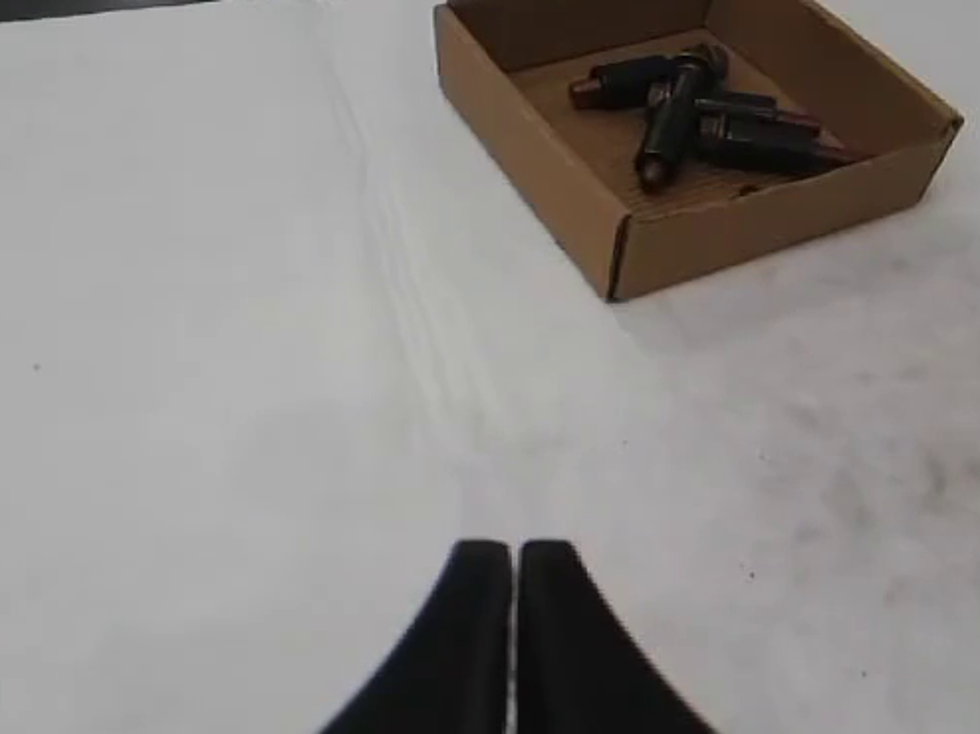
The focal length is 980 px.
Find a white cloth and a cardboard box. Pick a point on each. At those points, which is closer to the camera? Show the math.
White cloth: pixel (231, 338), depth ~ 32.6 cm
Cardboard box: pixel (516, 40), depth ~ 43.4 cm
Compare the depths: 32.6 < 43.4
Closer to the camera: white cloth
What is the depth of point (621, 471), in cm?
29.8
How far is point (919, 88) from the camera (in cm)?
38.2
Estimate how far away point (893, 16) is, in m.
0.50
